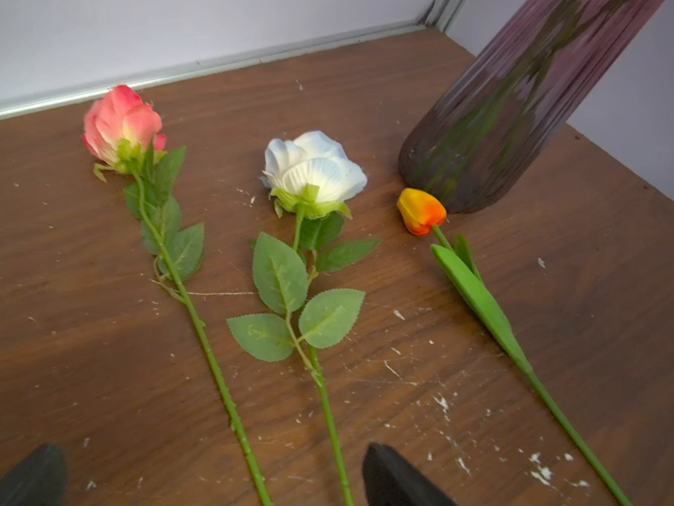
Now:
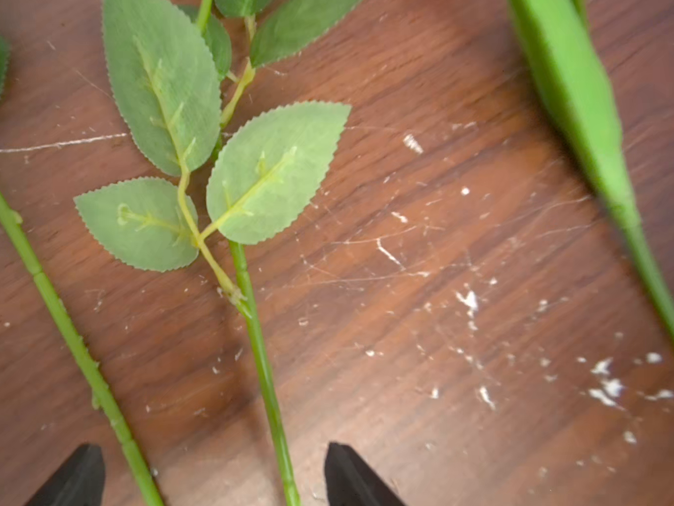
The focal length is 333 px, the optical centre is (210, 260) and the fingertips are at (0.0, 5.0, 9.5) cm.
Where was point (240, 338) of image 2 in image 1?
[311, 404]
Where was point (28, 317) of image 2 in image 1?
[199, 375]
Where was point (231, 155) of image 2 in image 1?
[311, 306]
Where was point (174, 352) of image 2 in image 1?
[275, 407]
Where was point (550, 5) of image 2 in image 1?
[452, 261]
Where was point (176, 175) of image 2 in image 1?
[283, 313]
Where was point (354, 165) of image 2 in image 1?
[369, 321]
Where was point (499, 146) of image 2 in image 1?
[447, 321]
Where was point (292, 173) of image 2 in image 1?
[340, 317]
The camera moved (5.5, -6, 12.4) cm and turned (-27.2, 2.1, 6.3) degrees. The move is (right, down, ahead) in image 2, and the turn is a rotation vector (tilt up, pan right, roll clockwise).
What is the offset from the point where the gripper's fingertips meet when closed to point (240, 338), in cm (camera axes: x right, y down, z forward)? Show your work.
Same point in image 1: (311, 404)
Lens distortion: small, but non-square pixels can throw off triangulation
Depth: about 13.4 cm
Right of the camera: about 1.2 cm
Down from the camera: about 2.9 cm
From the fingertips = (right, down, depth) - fingertips = (1.2, 2.9, 13.4) - (0.0, 5.0, 9.5) = (1.2, -2.1, 3.9) cm
Between the fingers? no
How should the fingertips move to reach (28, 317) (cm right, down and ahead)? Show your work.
Same point in image 1: (199, 375)
Lens distortion: small
Corrected for the turn = (199, 375) rotated by (27.2, -2.1, -6.3) degrees = (191, 214)
Shift in x = 191 - 28 = 163 px
Pixels from centre = 191 - 210 = -19 px
Depth = (focal length * move right - pixels from centre * move ahead) / shift = (333 * 5.5 - (-19) * 12.4) / 163 = (1831.5 - (-235.6)) / 163 = 2067.1 / 163 = 12.7 cm
Right of the camera: about -6.9 cm
Down from the camera: about 2.0 cm
From the fingertips = (right, down, depth) - fingertips = (-6.9, 2.0, 12.7) - (0.0, 5.0, 9.5) = (-6.9, -3.0, 3.2) cm
Between the fingers? no
